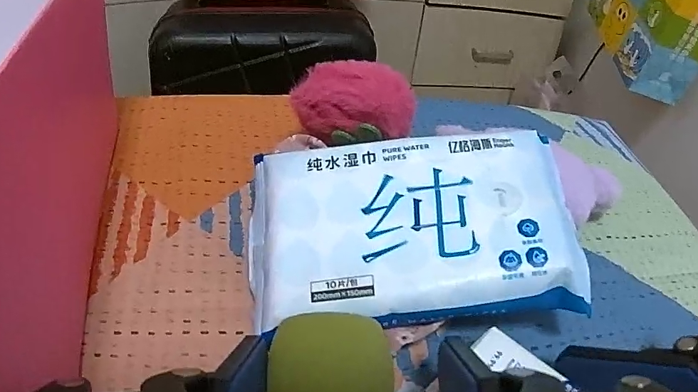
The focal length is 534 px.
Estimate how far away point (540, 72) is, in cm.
113.9
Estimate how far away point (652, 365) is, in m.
0.145
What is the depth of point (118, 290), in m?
0.199
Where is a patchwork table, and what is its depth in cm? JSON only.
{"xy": [171, 277], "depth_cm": 20.8}
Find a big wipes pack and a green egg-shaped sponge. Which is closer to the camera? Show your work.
Big wipes pack: pixel (414, 234), depth ≈ 18.8 cm
Green egg-shaped sponge: pixel (327, 390), depth ≈ 14.0 cm
Comparison: 14.0 < 18.8
Answer: green egg-shaped sponge
